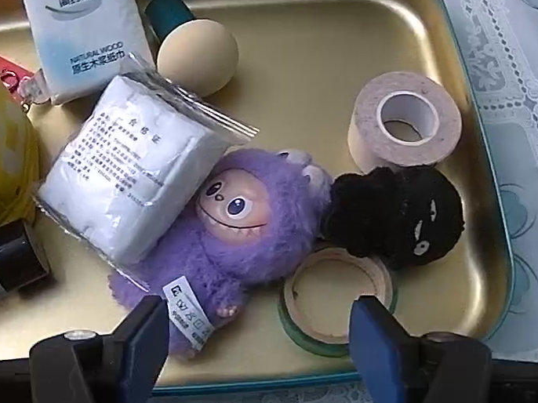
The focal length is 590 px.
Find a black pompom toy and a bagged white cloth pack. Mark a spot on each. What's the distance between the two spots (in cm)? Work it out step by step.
Black pompom toy: at (399, 216), depth ≈ 22.3 cm
Bagged white cloth pack: at (132, 165), depth ≈ 21.3 cm
Offset in the image plane ≈ 10.3 cm
Depth offset = 22.3 − 21.3 = 1.0 cm
Total distance = √(offset in the image plane² + depth offset²) = √(10.3² + 1.0²) = 10.3 cm
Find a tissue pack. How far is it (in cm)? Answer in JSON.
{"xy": [85, 16], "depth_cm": 26.1}
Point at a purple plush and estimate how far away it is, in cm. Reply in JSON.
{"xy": [246, 227], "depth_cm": 22.1}
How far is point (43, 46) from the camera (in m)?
0.26
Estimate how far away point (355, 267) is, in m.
0.25
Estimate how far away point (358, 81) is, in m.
0.29
